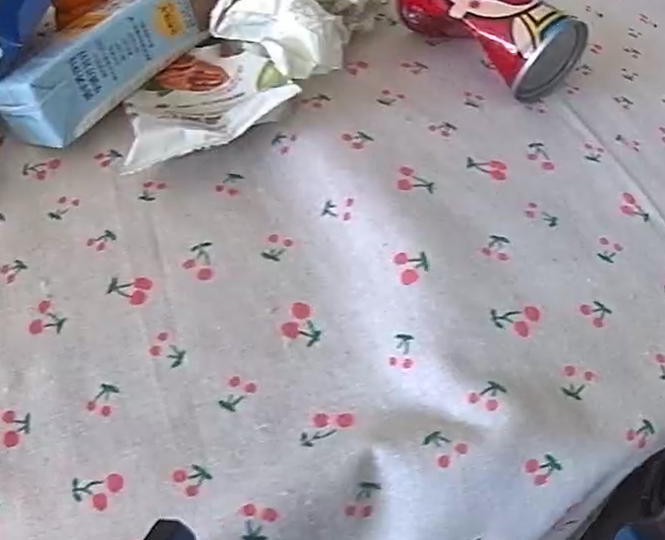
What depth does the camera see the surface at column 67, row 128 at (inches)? Approx. 9.3 inches.
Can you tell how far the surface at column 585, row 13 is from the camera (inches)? Approx. 13.7 inches.
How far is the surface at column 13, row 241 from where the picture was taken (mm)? Approx. 227 millimeters.
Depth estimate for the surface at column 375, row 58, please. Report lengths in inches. Approx. 11.2 inches.
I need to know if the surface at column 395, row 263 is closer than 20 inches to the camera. Yes.
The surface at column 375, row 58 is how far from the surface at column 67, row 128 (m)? Approx. 0.146 meters.
